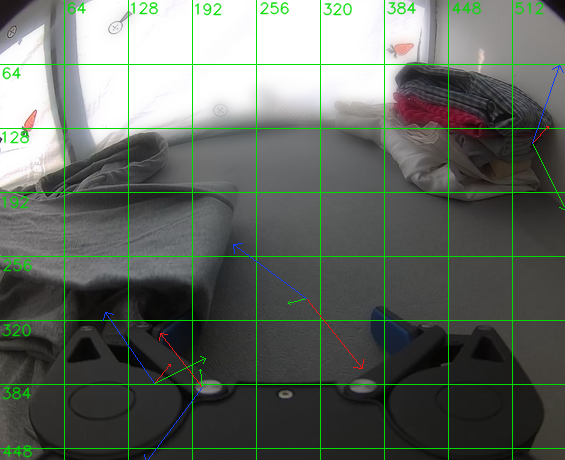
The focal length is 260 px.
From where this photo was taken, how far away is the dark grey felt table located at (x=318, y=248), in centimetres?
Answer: 20.5 centimeters
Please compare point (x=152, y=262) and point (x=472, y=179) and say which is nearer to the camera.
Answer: point (x=152, y=262)
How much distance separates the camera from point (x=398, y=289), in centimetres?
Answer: 17.0 centimeters
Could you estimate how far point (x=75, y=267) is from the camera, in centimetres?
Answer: 10.0 centimeters
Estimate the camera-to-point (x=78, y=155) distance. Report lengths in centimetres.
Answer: 38.8 centimeters
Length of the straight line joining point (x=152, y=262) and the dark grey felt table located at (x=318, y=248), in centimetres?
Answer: 12.9 centimeters
